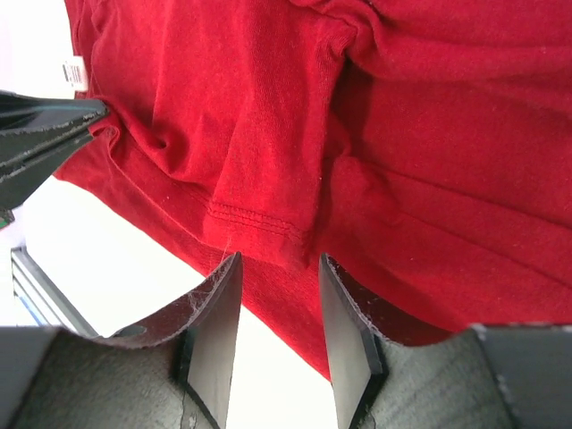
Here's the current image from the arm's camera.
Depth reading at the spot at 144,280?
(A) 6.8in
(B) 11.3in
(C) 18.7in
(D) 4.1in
(B)

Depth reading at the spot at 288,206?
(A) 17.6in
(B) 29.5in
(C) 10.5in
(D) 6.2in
(D)

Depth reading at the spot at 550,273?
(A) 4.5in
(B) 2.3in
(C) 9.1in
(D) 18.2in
(A)

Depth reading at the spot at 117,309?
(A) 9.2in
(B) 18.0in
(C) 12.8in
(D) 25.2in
(C)

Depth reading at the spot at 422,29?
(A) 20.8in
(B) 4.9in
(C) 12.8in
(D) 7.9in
(B)

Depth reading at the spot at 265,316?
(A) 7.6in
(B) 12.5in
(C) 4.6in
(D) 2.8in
(A)

